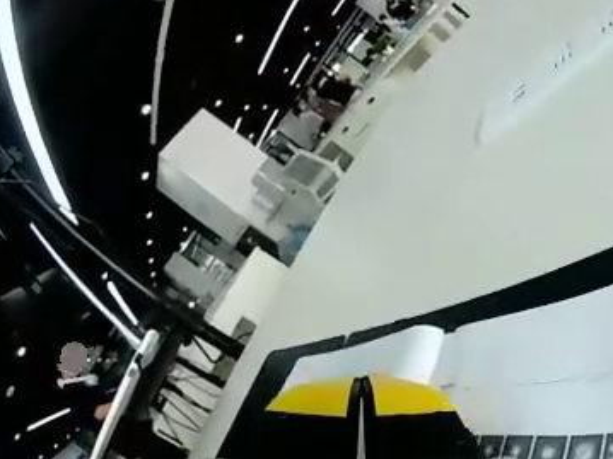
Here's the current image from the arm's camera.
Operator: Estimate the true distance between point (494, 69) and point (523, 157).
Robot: Roughly 7.0 inches
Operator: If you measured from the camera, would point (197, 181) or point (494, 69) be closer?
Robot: Point (494, 69)
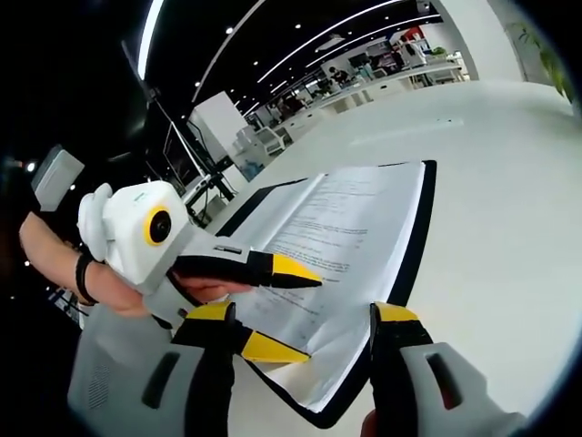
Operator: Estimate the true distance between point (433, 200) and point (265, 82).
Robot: Roughly 237.0 inches
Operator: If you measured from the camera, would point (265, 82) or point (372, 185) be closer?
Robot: Point (372, 185)
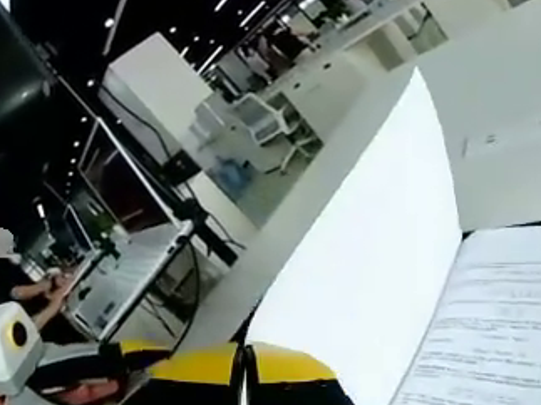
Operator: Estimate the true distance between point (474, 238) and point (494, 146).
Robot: Roughly 6.5 inches
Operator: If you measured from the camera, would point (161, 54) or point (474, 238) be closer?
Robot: Point (474, 238)
